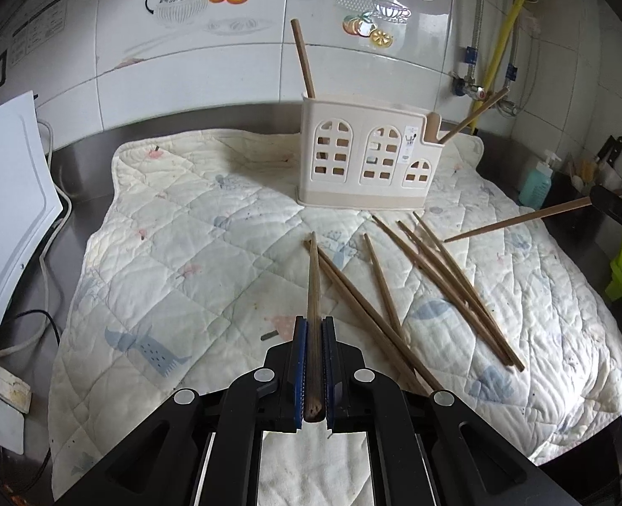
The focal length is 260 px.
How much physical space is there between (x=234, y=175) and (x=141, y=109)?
218mm

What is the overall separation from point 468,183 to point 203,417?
0.596 meters

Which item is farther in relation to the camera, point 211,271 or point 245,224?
point 245,224

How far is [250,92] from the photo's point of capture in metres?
0.366

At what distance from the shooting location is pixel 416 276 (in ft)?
0.839

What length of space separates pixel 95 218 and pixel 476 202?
2.234 ft

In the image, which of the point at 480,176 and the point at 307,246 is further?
the point at 480,176

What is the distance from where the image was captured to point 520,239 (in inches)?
12.96

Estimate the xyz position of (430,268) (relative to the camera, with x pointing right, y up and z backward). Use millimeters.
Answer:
(129, -17, -259)

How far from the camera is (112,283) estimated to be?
214 millimetres

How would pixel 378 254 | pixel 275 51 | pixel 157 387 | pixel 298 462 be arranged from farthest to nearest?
pixel 275 51, pixel 378 254, pixel 157 387, pixel 298 462

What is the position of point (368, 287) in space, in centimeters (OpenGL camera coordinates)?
(5.4, -3.2, -24.1)

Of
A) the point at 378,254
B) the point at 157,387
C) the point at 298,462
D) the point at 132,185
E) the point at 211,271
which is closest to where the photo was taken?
the point at 298,462

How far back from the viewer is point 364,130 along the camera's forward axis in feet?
0.890

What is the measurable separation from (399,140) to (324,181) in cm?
10.8

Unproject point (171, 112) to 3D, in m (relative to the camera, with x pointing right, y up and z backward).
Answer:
(-0.236, 0.240, -0.345)

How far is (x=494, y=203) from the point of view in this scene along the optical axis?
1.369 ft

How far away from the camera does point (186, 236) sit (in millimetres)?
278

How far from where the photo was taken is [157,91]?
1.024ft

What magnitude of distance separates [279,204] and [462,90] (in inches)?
18.65

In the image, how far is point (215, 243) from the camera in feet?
0.890

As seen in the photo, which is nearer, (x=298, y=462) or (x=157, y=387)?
(x=298, y=462)

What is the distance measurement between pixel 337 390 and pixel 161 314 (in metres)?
0.188
